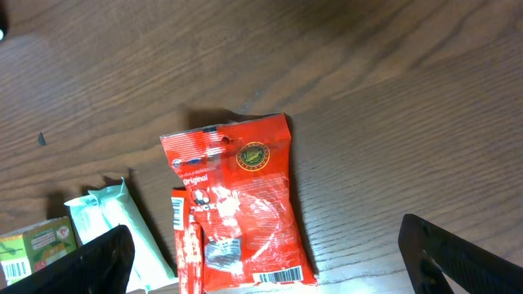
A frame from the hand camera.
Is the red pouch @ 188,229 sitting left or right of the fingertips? Left.
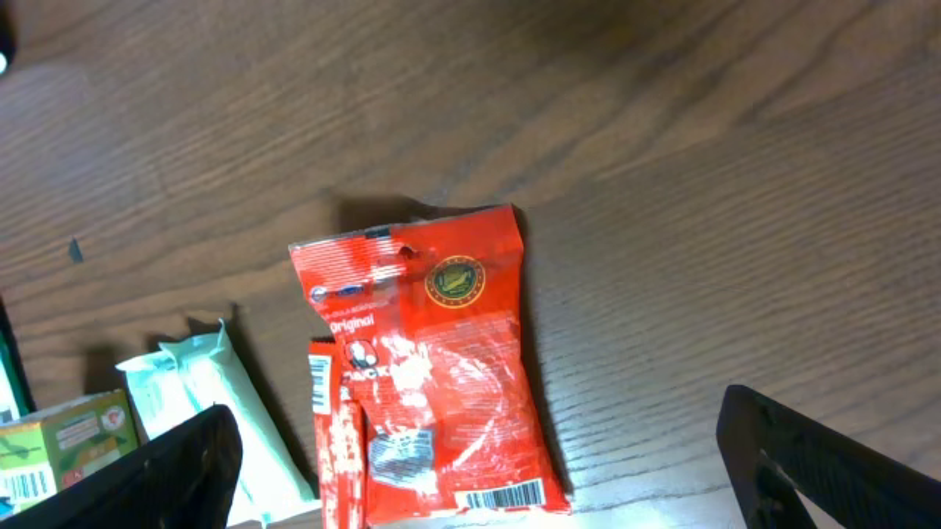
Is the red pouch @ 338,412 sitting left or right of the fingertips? Left.
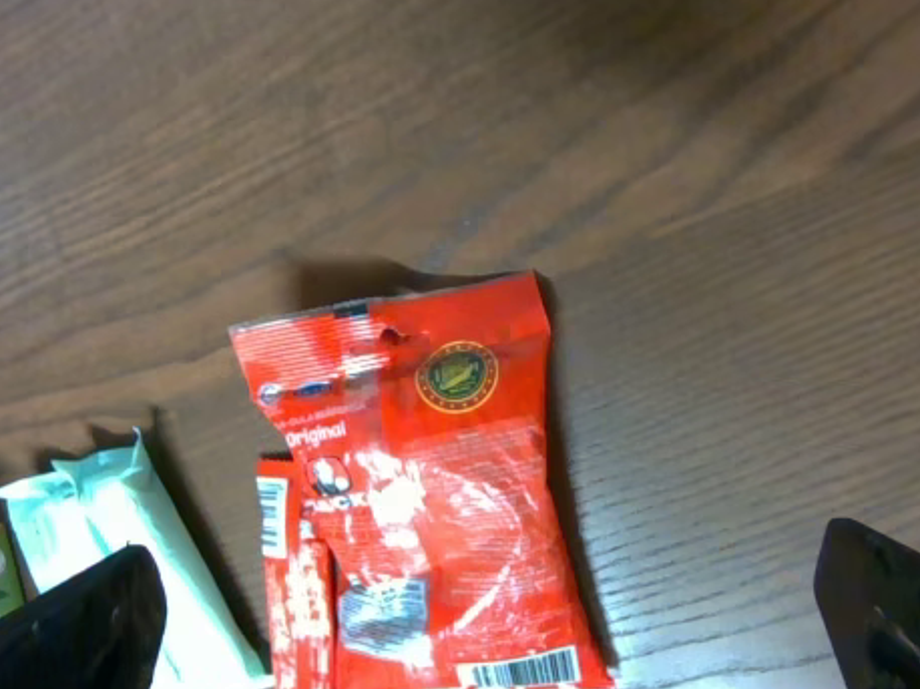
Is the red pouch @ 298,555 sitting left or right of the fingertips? Left.
